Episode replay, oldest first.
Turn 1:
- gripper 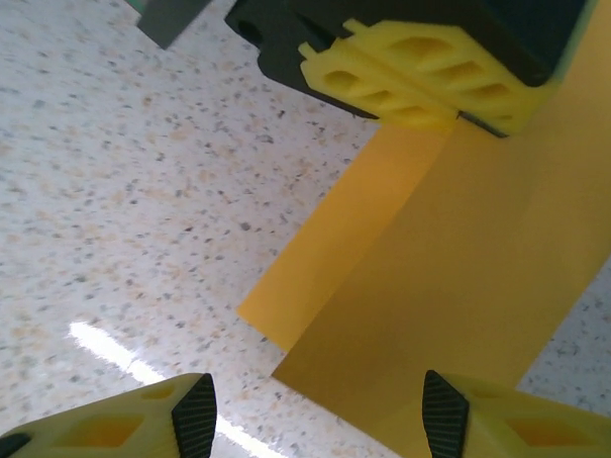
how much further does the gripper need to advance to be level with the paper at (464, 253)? 2.7 cm.
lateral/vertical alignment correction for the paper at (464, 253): Right by 3.9 cm, up by 2.4 cm.
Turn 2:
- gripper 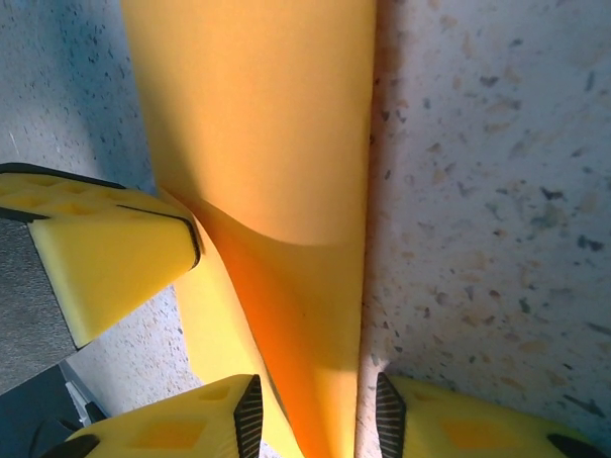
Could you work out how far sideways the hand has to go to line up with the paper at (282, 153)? Left by 0.9 cm.
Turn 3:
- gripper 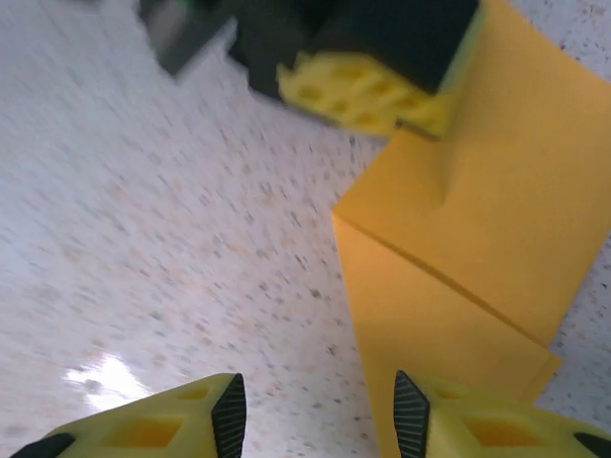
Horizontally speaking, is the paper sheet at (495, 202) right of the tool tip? Yes.
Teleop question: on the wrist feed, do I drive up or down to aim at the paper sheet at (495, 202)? Up.
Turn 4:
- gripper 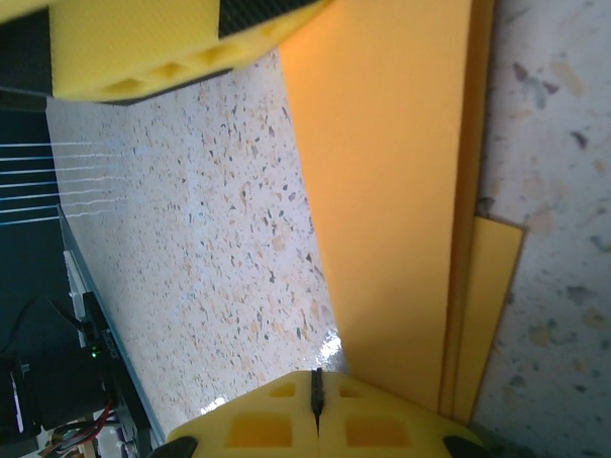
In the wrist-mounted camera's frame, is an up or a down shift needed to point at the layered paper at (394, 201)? Up.
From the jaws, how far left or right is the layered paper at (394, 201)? Right by 1.2 cm.
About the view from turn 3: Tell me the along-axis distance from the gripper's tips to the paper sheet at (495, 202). 8.1 cm.
